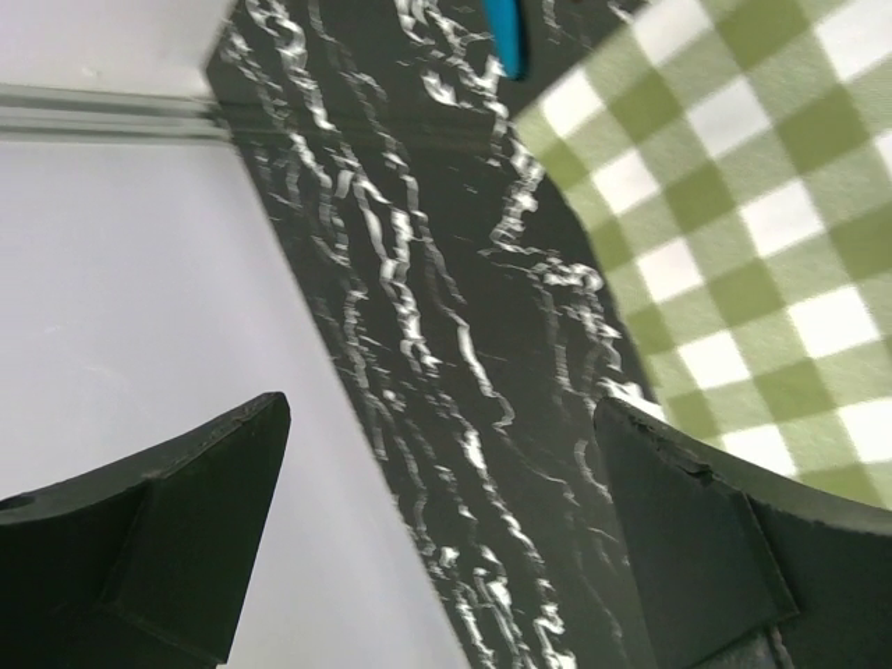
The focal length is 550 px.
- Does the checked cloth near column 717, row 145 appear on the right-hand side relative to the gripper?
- Yes.
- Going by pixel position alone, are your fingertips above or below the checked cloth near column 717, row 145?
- Below.
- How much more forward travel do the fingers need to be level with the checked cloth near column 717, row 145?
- ~13 centimeters.
